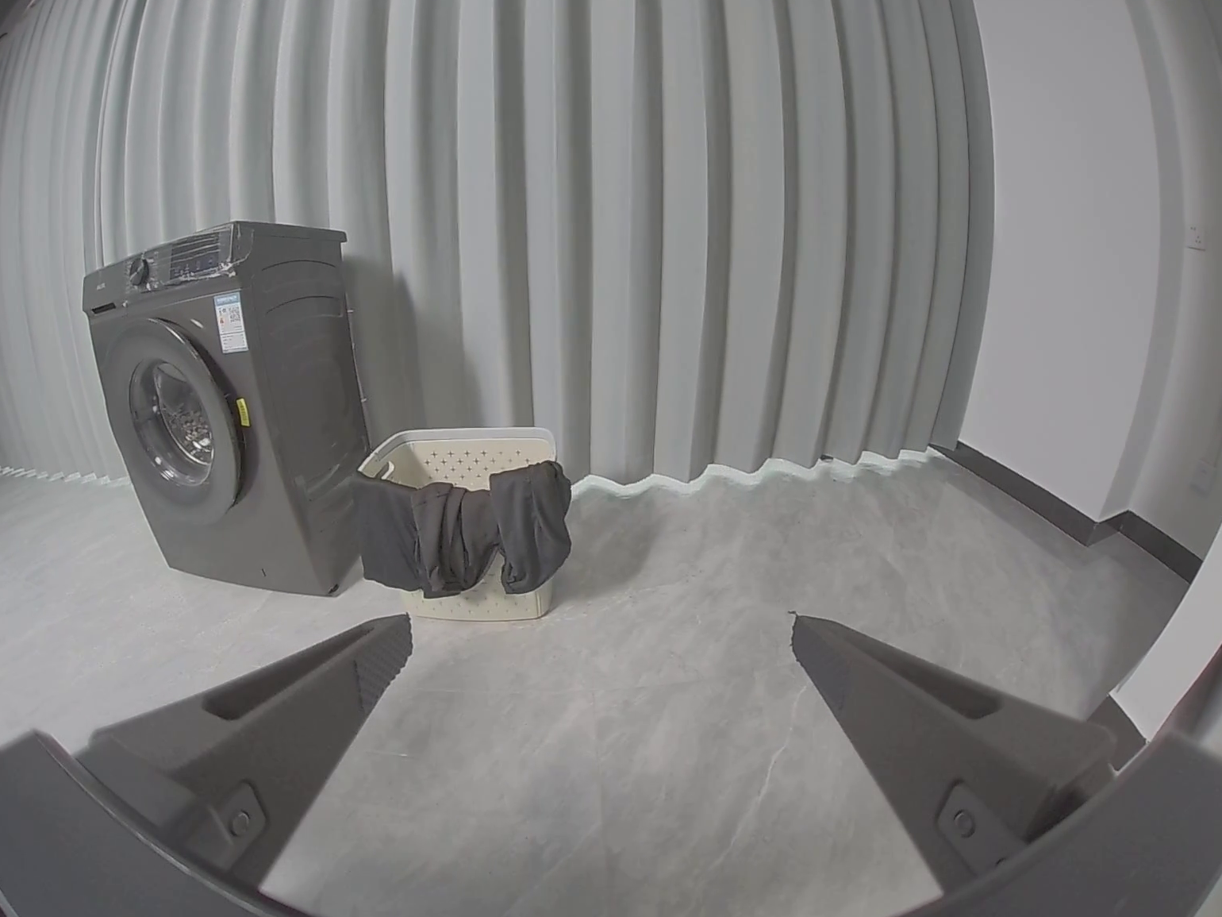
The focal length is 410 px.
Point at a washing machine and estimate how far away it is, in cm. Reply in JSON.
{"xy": [224, 344], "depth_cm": 62.0}
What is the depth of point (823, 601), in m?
0.82
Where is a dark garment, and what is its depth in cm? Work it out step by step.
Pixel: (531, 500)
Opposite edges: (498, 532), (565, 523)
Span in pixels = √((565 - 498)² + (532 - 523)²) = 68 px
Actual span ≈ 11.5 cm
Depth = focal length × actual span / span in pixels = 410 × 11.5 / 68 = 69.3 cm
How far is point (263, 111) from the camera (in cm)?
90.9
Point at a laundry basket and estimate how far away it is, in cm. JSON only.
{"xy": [414, 458], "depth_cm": 92.7}
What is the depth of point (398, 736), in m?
0.55
